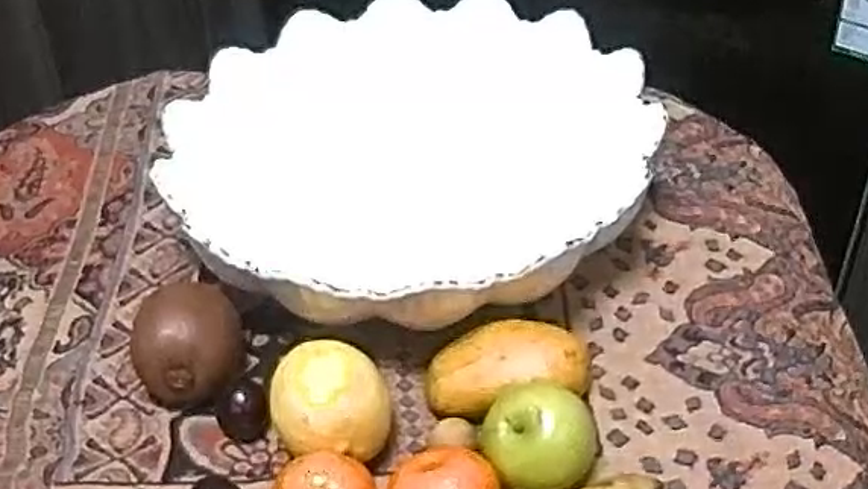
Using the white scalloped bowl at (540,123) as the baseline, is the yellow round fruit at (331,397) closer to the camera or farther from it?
closer
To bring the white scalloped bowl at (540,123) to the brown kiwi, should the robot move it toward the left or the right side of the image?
left
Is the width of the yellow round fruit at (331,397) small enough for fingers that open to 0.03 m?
No
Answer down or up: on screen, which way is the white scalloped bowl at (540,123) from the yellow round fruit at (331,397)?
up
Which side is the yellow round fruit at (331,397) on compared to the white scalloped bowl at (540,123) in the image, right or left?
left
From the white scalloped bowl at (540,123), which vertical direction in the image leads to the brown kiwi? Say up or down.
down
